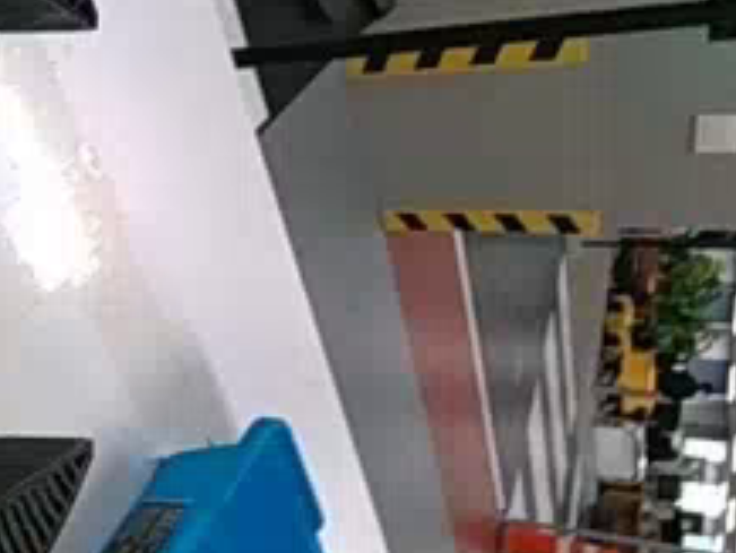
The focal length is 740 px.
Question: Which sits closer to the camera, the spot at pixel 486,269 or the spot at pixel 391,11, in this frame?
A. the spot at pixel 391,11 B. the spot at pixel 486,269
Answer: A

Question: Which sits closer to the camera, the spot at pixel 422,415 or the spot at pixel 490,178, in this frame?
A. the spot at pixel 490,178 B. the spot at pixel 422,415
Answer: A

Question: Which sits closer to the camera, the spot at pixel 724,222 or the spot at pixel 510,249, in this frame?
A. the spot at pixel 724,222 B. the spot at pixel 510,249
Answer: A

